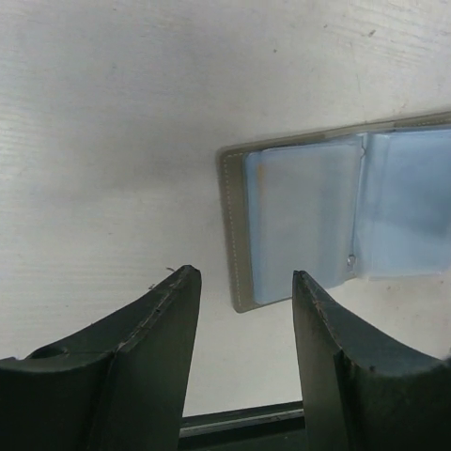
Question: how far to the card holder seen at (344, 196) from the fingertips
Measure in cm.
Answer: 11.2

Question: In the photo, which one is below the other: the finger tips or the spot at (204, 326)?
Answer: the spot at (204, 326)

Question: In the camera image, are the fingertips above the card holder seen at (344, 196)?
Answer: no

